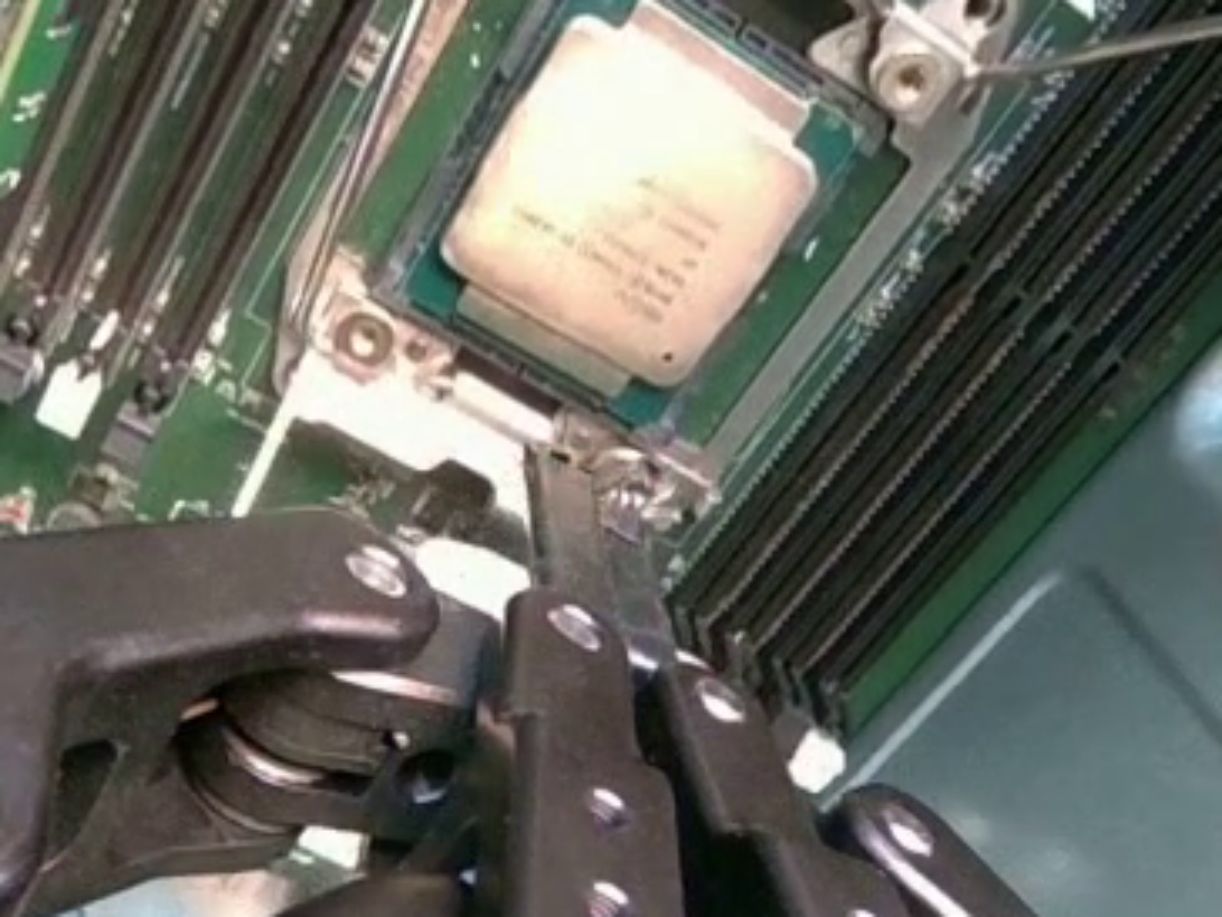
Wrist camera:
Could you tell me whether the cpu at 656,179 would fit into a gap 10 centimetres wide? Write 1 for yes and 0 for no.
1
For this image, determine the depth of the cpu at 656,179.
It's 7.2 inches away.
